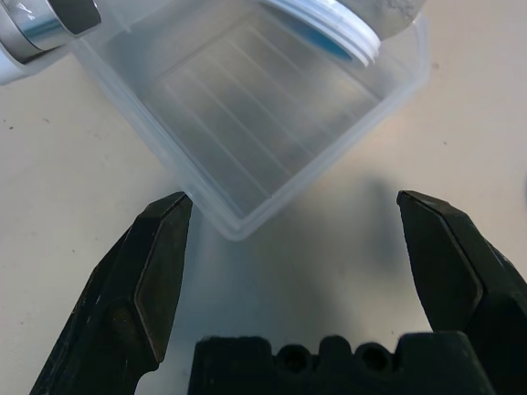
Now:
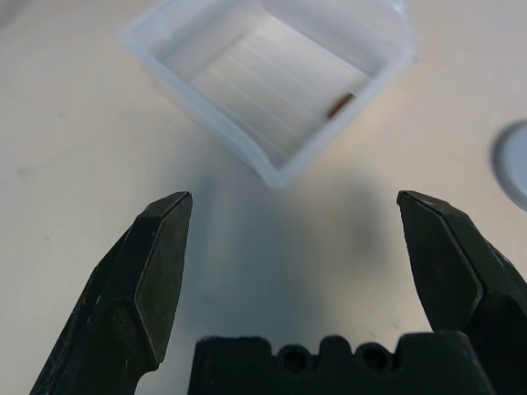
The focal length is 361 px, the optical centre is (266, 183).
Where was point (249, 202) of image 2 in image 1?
[235, 229]
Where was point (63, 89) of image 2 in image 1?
[28, 90]
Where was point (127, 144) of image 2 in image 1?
[98, 157]
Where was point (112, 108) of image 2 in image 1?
[83, 114]
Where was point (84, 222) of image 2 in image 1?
[46, 248]
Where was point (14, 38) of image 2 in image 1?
out of view
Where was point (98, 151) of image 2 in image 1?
[64, 164]
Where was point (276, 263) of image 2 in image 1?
[264, 303]
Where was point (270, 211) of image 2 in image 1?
[259, 241]
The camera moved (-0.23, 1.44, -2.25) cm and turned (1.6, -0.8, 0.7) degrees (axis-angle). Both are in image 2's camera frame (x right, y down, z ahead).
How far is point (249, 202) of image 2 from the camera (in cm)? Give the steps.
Same point in image 1: (235, 229)
Lens distortion: small
Corrected for the turn = (235, 229) rotated by (-1.6, 0.8, -0.7) degrees = (241, 240)
Parallax in y = 240 − 202 = 38 px
Pixels from centre = 240 − 183 = 57 px
Depth = (focal length × move down − pixels from centre × move ahead) ÷ parallax = (361 × 1.44 − 57 × (-2.25)) ÷ 38 = (519.84 − (-128.25)) ÷ 38 = 648.09 ÷ 38 = 17.1 cm
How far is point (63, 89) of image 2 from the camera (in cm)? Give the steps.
Same point in image 1: (28, 90)
Lens distortion: small
Corrected for the turn = (28, 90) rotated by (-1.6, 0.8, -0.7) degrees = (36, 104)
Parallax in x = 36 − 63 = -27 px
Pixels from centre = 36 − 266 = -230 px
Depth = (focal length × move right − pixels from centre × move ahead) ÷ parallax = (361 × (-0.23) − (-230) × (-2.25)) ÷ (-27) = (-83.03 − 517.5) ÷ (-27) = -600.53 ÷ (-27) = 22.2 cm
